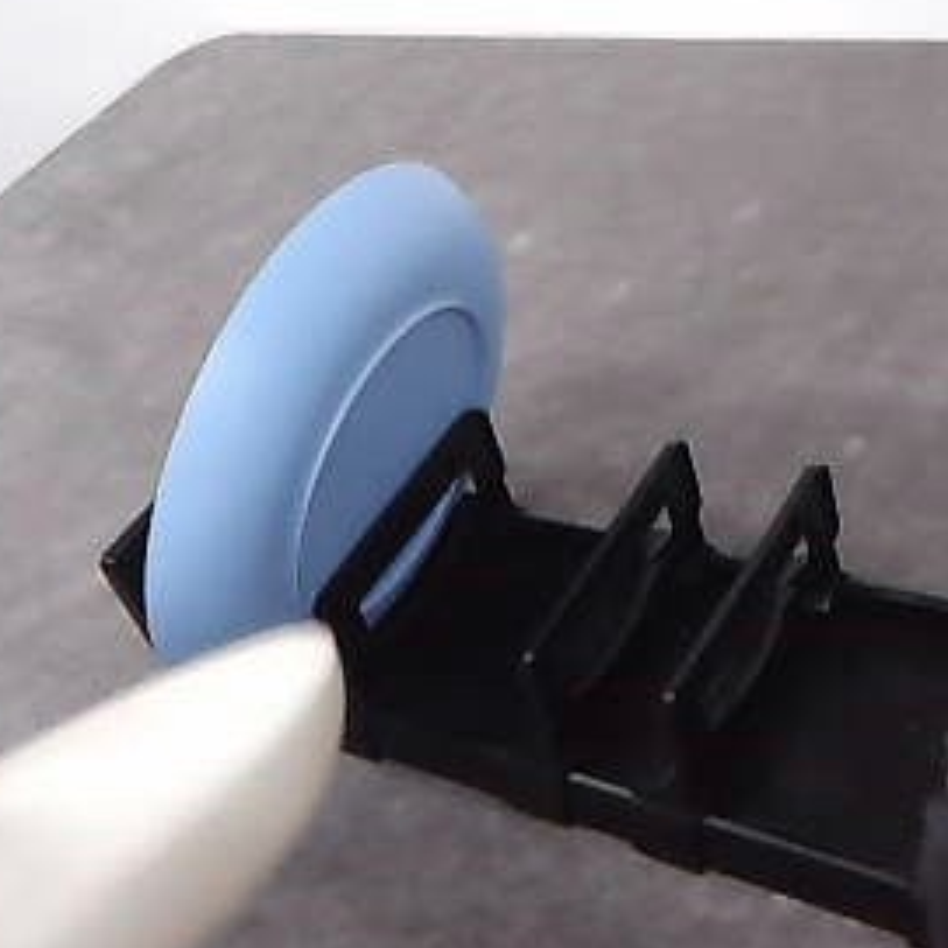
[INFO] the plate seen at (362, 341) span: 0.170 m
